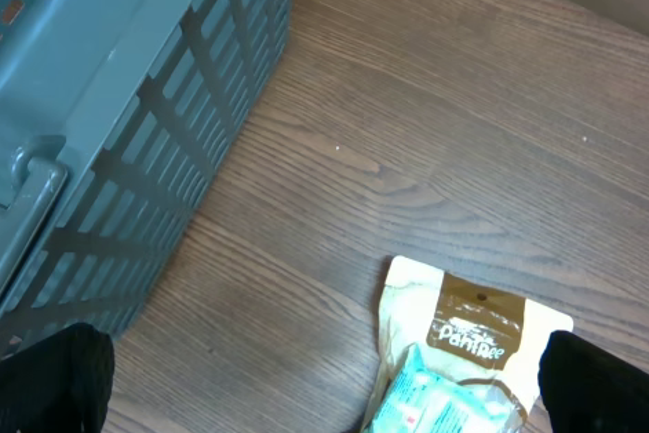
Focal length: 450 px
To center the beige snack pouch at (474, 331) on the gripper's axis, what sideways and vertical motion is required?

Right by 12.2 cm; down by 18.3 cm

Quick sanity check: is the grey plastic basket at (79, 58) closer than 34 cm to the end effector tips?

No

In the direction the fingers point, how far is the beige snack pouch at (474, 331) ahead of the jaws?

19.9 cm

